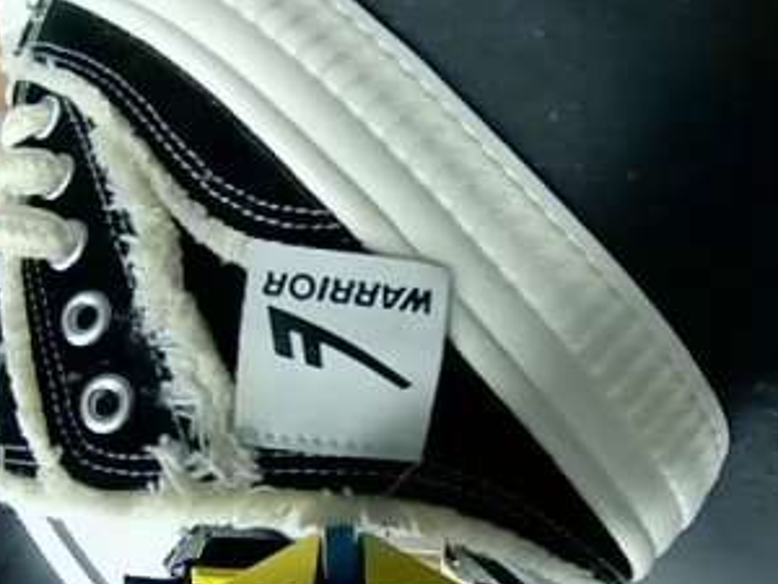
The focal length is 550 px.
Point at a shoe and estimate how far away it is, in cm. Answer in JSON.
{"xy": [219, 118], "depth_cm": 9.7}
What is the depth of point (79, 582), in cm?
271.6
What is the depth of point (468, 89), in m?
0.092
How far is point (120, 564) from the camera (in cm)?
292.7
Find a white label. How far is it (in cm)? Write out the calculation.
Pixel: (343, 328)
Edges: (239, 341), (440, 367)
Size in pixels = sqrt((440 - 239)^2 + (367 - 341)^2) = 203 px
True size ≈ 3.5 cm
Distance = focal length * true size / size in pixels = 550 * 3.5 / 203 = 9.5 cm
